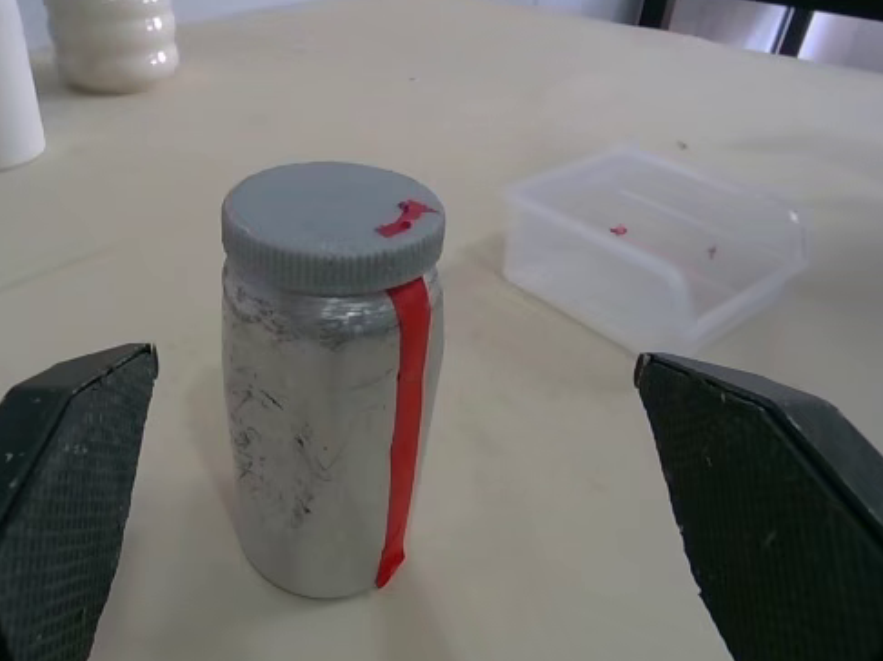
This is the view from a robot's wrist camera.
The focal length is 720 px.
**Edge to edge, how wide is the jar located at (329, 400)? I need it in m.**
I'd put it at 0.050 metres.

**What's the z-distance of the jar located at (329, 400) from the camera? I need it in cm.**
The depth is 15.5 centimetres.

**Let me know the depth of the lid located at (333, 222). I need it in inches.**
5.8 inches, roughly.

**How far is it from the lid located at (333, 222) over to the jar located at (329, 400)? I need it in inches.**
It's about 1.5 inches.

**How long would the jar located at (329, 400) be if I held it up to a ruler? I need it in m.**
It comes to about 0.114 metres.

